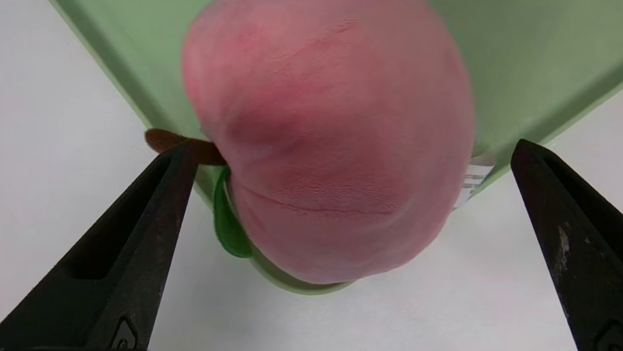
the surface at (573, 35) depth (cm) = 19.9
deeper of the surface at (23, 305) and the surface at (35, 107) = surface at (35, 107)
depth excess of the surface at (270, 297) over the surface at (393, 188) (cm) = 9.0
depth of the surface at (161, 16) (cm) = 20.2
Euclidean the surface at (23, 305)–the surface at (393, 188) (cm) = 9.6
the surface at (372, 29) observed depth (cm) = 12.3
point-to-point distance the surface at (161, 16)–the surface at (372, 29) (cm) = 12.6
